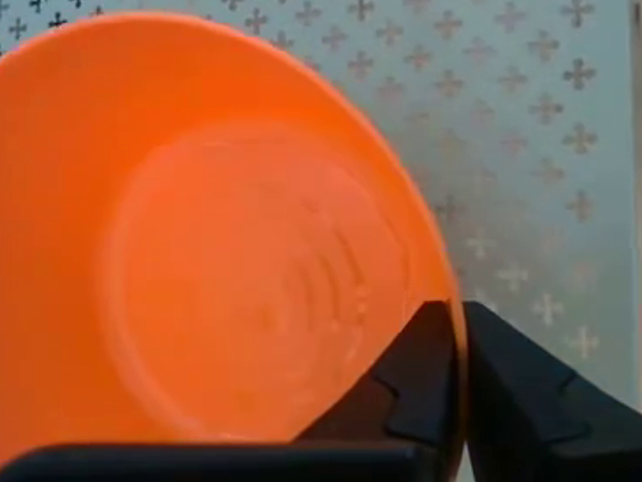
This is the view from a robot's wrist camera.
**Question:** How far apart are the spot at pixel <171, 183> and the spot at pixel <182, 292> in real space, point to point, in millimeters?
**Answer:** 27 mm

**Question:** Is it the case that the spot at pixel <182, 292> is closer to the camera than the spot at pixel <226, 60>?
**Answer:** nope

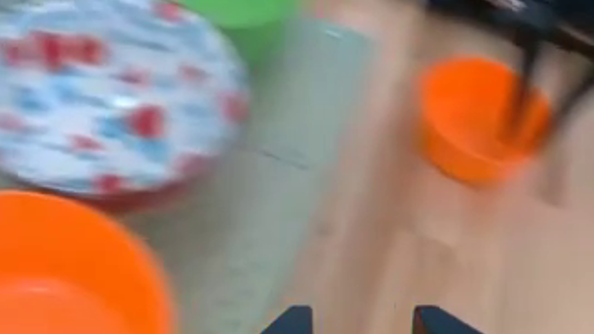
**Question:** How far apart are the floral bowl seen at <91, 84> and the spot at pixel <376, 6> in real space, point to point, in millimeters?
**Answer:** 396 mm

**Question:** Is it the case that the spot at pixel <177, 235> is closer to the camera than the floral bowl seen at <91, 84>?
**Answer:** nope

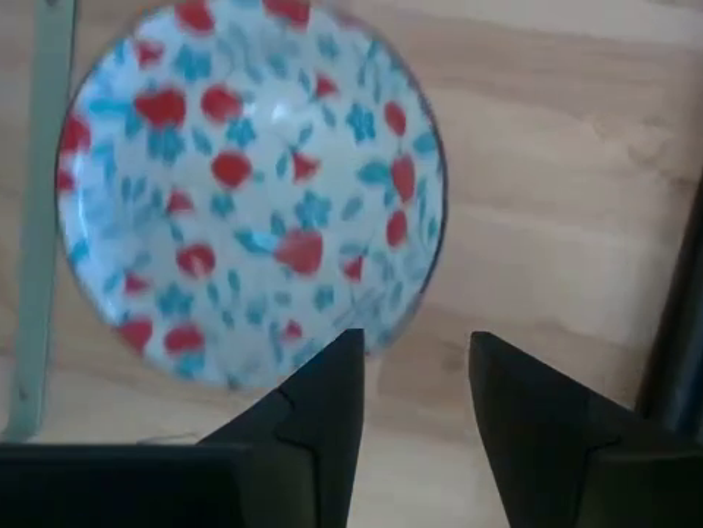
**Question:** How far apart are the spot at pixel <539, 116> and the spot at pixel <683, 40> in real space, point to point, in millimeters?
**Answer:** 60 mm

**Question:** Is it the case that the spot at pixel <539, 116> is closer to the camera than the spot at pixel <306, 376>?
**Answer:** nope

